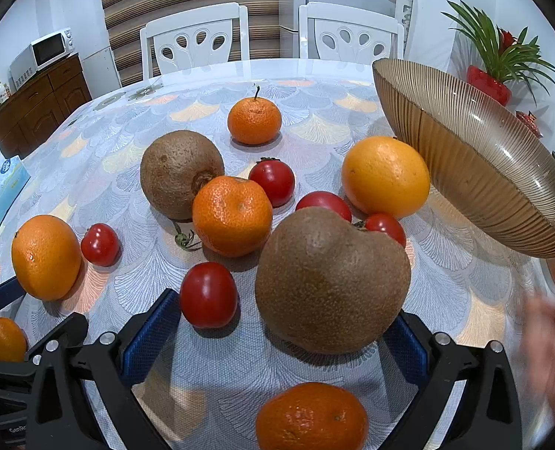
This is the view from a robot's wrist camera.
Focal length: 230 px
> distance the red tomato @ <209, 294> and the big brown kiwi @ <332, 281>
5.1 centimetres
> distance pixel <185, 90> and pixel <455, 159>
33.6 centimetres
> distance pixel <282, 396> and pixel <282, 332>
2.5 centimetres
